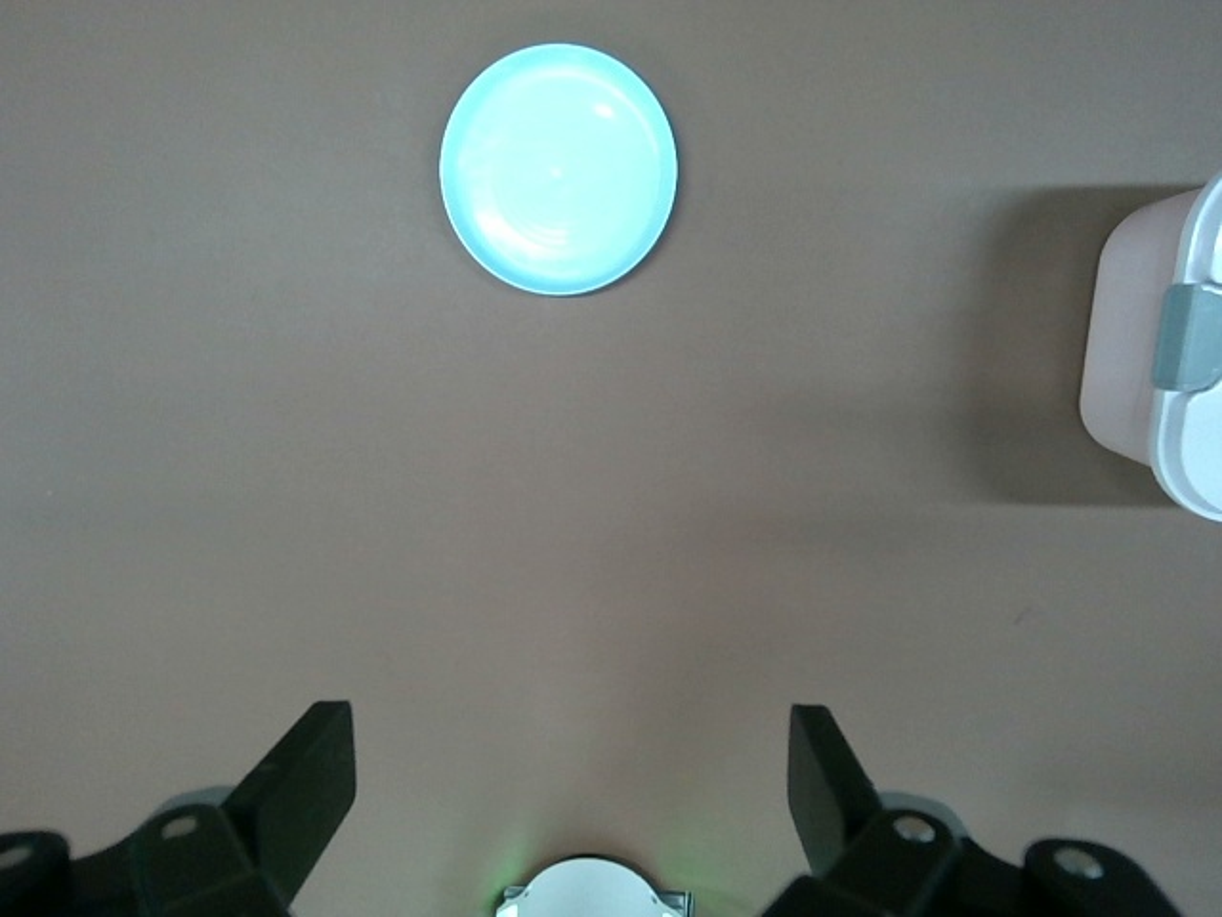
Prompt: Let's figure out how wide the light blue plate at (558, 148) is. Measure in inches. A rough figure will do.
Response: 7in

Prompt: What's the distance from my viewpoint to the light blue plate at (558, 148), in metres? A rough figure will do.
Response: 0.58m

